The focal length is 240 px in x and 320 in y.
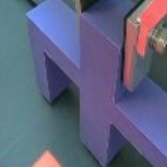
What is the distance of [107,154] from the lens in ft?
0.605

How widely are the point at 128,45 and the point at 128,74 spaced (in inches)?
0.57

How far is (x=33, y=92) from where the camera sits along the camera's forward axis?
24.6cm

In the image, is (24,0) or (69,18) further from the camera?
(24,0)

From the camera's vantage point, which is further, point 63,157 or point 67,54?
point 63,157

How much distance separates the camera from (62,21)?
7.35 inches

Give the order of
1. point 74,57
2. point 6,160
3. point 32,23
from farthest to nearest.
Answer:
point 6,160 > point 32,23 > point 74,57

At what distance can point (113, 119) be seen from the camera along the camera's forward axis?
153 mm

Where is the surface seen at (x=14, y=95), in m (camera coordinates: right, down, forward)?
(-0.070, 0.009, 0.244)

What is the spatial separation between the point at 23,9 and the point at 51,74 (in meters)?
0.123

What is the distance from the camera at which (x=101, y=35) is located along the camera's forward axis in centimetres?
12.8

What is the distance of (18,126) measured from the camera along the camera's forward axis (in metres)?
0.226

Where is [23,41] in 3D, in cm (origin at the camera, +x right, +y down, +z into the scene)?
(-7.0, -3.6, 28.2)

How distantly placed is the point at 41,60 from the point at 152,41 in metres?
0.117

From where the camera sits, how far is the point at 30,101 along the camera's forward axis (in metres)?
0.241

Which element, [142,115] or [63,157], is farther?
[63,157]

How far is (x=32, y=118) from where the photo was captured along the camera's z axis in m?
0.231

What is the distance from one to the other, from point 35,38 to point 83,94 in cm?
5.6

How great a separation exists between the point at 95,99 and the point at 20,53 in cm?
14.1

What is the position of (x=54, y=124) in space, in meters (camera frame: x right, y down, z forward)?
(-0.027, 0.030, 0.228)

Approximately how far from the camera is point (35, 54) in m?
0.209

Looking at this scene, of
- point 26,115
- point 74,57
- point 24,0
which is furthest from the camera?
point 24,0

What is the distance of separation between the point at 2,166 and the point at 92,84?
0.107 meters
